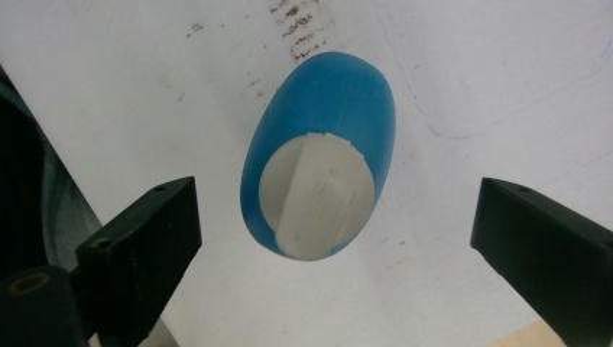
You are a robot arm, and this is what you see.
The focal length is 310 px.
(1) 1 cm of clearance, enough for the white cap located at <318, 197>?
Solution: no
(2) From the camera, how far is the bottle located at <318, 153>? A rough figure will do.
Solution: Somewhere near 8 cm.
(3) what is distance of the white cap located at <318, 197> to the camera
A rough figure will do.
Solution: Somewhere near 8 cm.
